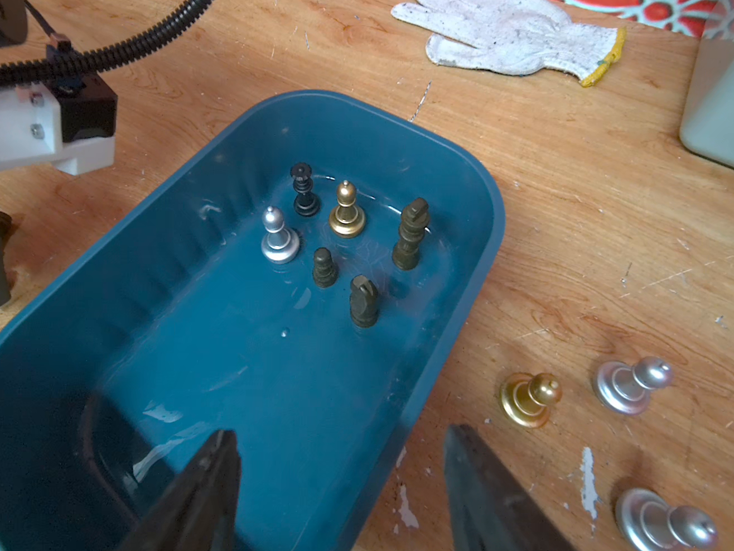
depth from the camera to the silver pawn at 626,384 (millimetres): 190
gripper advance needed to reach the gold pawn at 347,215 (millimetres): 168
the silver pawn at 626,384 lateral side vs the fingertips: right
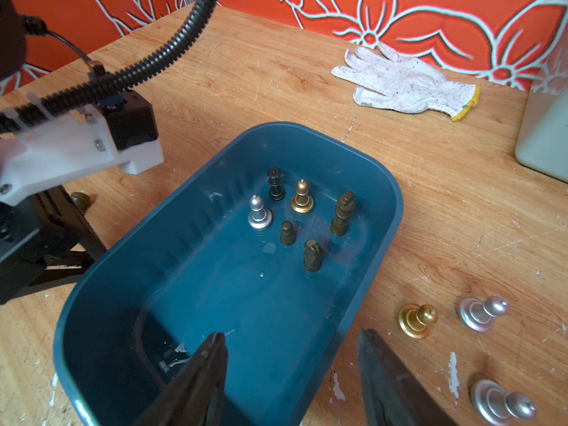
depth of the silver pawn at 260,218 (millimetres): 245
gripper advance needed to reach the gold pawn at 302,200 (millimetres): 170
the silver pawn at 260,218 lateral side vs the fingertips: left
